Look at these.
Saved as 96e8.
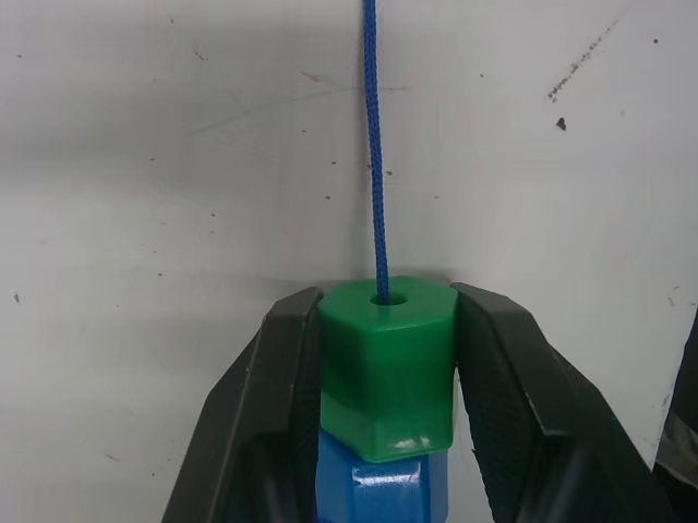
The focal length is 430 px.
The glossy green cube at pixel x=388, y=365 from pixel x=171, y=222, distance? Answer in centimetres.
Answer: 6.1
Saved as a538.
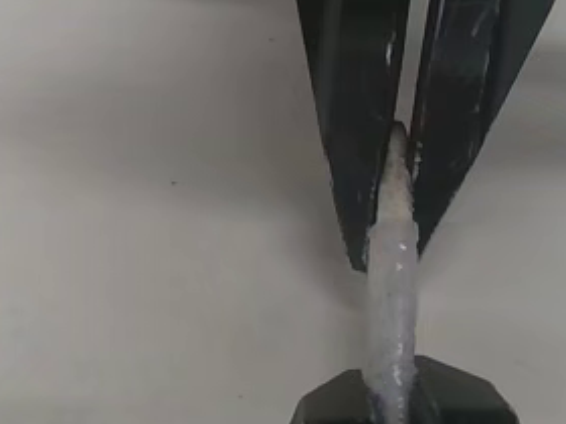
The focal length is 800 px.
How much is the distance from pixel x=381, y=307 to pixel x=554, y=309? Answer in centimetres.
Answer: 3.0
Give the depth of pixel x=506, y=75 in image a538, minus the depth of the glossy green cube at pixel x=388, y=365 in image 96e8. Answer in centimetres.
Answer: 2.6
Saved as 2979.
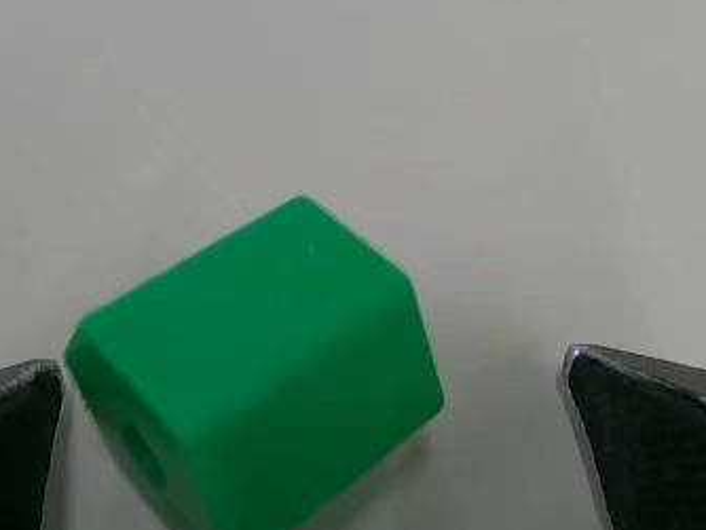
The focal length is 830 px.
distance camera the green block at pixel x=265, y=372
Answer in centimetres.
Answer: 7.9
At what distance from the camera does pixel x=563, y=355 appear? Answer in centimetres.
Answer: 10.8
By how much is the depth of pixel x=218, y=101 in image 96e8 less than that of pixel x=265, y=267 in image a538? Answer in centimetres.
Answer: 2.1
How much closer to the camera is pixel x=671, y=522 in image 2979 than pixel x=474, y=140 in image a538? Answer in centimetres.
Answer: 2.8
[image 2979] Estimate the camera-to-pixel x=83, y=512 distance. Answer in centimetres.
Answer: 9.4
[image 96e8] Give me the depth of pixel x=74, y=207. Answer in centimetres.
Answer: 10.1
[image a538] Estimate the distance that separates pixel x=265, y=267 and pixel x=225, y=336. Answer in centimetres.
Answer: 1.2
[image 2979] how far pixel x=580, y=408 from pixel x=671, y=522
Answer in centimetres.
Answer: 2.3
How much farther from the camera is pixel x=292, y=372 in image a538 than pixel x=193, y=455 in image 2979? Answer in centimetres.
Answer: 3.2
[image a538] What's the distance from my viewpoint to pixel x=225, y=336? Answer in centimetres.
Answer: 11.0
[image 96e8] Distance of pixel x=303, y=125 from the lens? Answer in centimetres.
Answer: 9.7
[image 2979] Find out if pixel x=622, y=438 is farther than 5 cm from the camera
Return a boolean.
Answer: true
